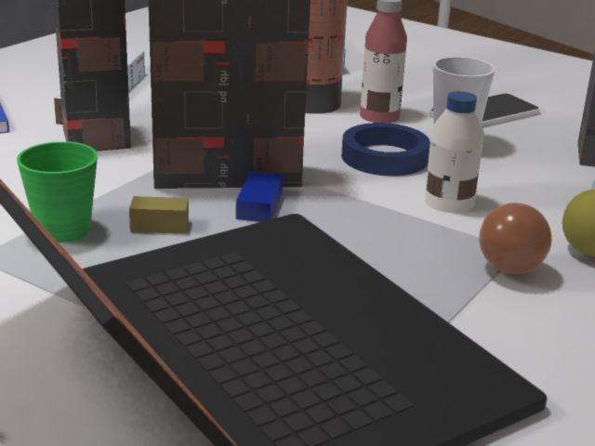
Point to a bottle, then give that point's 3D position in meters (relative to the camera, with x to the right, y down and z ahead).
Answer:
(455, 155), at (0.162, -0.069, 1.014)

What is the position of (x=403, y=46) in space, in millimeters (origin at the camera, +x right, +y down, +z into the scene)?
(131, -218, 1225)

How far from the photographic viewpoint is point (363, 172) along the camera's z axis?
1.126 metres

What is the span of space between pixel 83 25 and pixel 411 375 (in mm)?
560

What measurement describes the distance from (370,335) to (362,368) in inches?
1.83

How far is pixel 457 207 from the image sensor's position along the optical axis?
3.416ft

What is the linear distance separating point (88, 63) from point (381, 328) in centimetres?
48.9

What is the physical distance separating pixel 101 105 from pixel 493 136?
48.3cm

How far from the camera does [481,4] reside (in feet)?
14.586

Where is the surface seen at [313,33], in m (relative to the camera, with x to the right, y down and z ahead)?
(0.020, -0.236, 1.233)

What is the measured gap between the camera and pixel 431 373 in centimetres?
76.6

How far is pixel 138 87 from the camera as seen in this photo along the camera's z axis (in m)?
1.343

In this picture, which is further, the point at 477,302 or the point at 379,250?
the point at 379,250

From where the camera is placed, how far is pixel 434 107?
1181mm

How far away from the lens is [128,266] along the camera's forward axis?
0.892 meters

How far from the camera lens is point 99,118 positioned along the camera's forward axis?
113.1 centimetres

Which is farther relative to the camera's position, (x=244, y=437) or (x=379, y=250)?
(x=379, y=250)

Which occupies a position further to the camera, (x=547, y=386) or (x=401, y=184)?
(x=401, y=184)
